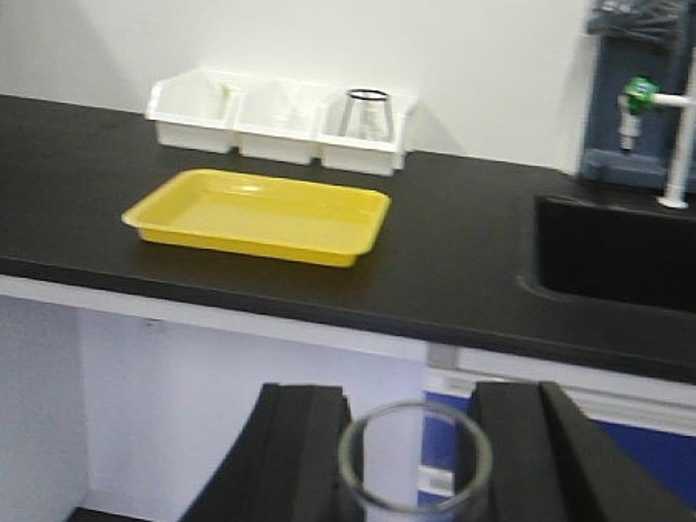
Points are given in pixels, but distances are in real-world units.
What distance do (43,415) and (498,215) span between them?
87.2cm

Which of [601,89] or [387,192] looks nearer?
[387,192]

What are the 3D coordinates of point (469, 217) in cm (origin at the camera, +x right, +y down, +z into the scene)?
(19.7, -7.1, 122.0)

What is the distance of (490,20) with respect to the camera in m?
1.448

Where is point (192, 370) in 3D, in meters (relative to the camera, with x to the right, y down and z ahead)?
(-0.283, 0.202, 1.435)

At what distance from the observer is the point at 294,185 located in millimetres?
1211

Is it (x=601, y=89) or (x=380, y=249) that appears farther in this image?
(x=601, y=89)

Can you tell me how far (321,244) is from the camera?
1.067 m

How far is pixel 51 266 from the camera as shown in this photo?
0.967 meters

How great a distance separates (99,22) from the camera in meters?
1.625

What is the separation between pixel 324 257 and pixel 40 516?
84.0 cm

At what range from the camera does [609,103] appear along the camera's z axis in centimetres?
143.0

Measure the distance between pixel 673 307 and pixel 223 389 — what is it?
0.837 m

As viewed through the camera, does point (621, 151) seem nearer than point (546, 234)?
No

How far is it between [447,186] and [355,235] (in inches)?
12.61

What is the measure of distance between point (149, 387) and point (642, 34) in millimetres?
1116

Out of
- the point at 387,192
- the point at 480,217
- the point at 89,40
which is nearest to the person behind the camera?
the point at 480,217

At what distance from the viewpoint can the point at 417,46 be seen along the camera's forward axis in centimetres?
149.8

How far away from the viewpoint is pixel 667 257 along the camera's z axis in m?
1.325

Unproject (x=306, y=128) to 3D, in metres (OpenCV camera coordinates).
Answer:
(-0.086, -0.278, 1.587)

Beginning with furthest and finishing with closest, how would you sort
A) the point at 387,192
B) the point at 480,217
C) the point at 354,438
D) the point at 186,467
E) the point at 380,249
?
the point at 186,467 → the point at 387,192 → the point at 480,217 → the point at 380,249 → the point at 354,438

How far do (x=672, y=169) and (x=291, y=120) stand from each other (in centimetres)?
76.1

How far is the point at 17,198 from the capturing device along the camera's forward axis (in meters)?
1.167
